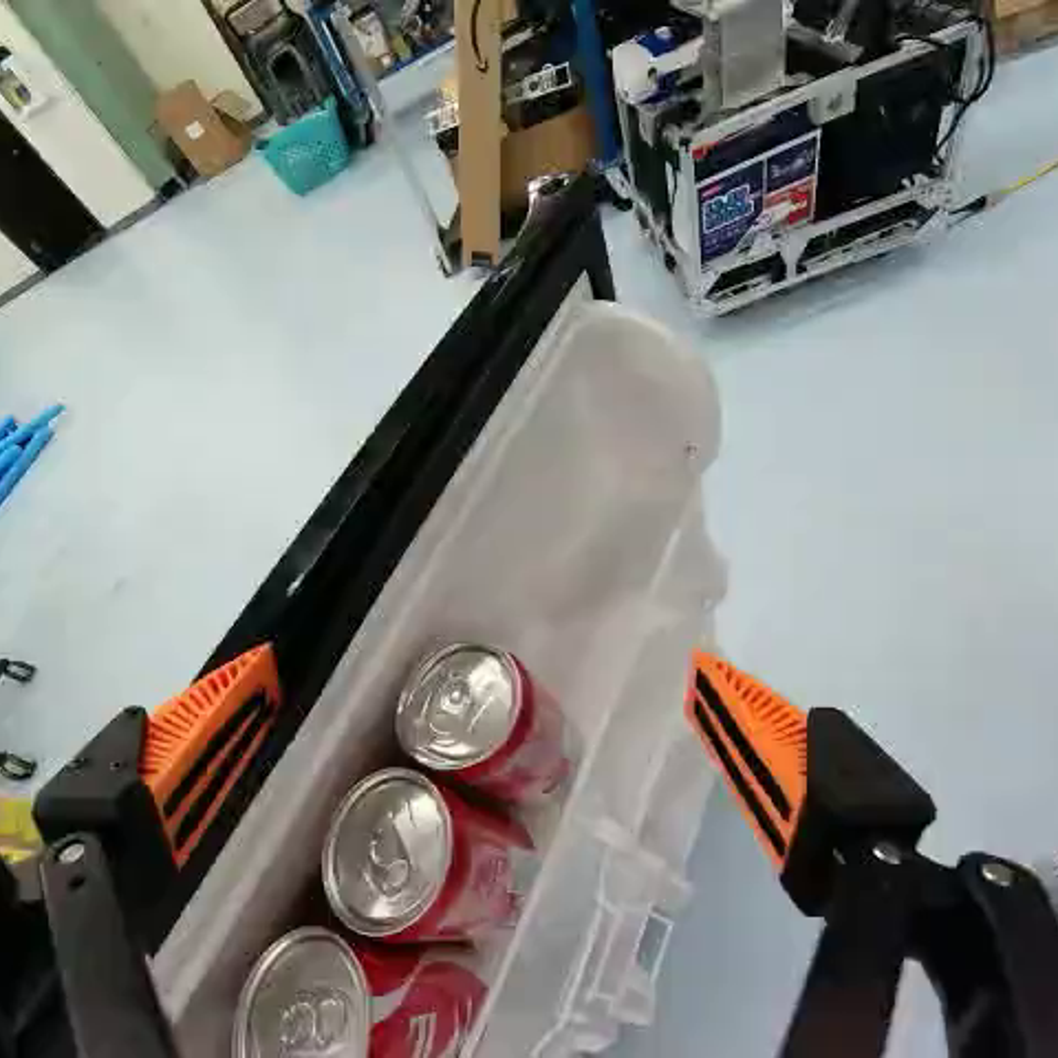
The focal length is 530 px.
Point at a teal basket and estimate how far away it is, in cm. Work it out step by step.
Pixel: (305, 153)
Edges: (276, 172), (341, 131)
Apparent span = √((341 − 276)² + (172 − 131)²) = 77 px
True span ≈ 49.7 cm
Depth = focal length × true span / apparent span = 530 × 49.7 / 77 = 342.1 cm
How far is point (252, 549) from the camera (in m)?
1.56
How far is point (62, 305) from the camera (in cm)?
462.5
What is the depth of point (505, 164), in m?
1.80
